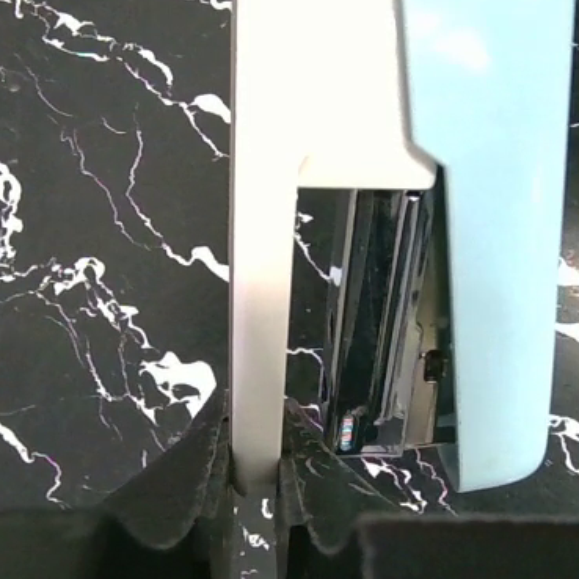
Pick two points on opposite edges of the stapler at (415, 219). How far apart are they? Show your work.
Real size ≈ 4.8 cm
Endpoints: (232, 217), (560, 222)
Size in pixels = √((560 - 232)² + (222 - 217)²) = 328 px
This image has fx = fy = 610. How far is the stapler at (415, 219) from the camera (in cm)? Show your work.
Distance = focal length · real size / size in pixels = 610 · 4.8 / 328 = 8.9 cm
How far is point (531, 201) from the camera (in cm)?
8.6
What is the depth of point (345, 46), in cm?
8.1
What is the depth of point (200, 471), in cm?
9.6
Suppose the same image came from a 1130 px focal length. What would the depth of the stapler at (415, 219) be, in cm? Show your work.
Distance = focal length · real size / size in pixels = 1130 · 4.8 / 328 = 16.5 cm
